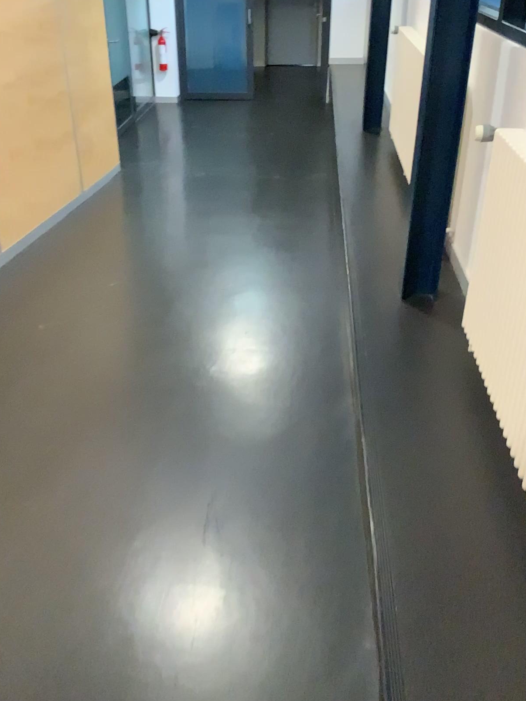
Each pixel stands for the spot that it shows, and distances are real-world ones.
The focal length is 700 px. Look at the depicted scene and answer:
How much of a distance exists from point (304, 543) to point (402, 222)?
2.45 metres

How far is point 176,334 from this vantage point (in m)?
3.30

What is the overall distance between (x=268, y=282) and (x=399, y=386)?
1.51 m

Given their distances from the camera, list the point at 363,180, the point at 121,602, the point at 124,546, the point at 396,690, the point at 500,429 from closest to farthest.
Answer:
the point at 396,690 < the point at 121,602 < the point at 124,546 < the point at 500,429 < the point at 363,180

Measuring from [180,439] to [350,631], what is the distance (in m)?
1.00

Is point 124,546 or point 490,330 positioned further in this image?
point 490,330

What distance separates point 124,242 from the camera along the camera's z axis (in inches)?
181

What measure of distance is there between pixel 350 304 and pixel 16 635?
2161 mm

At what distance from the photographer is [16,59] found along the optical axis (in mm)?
4173

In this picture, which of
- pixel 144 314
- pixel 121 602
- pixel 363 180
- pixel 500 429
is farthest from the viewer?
pixel 363 180

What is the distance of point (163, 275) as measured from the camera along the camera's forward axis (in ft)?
13.2

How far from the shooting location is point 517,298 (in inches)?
84.1

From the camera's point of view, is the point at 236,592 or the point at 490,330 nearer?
the point at 236,592

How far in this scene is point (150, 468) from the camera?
91.7 inches

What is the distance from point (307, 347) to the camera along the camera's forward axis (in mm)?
3152

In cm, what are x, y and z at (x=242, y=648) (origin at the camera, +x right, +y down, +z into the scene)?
(-5, 70, 167)

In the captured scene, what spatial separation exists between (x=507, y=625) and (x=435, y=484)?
19.5 inches

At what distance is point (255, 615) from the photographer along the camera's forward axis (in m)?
1.76

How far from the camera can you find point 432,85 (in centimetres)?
286

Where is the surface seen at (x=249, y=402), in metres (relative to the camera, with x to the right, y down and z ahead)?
(-0.05, 0.20, 2.72)

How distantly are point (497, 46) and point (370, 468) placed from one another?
165cm

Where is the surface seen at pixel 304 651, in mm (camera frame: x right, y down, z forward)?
(97, 705, 1657)

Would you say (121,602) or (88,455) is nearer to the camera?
(121,602)
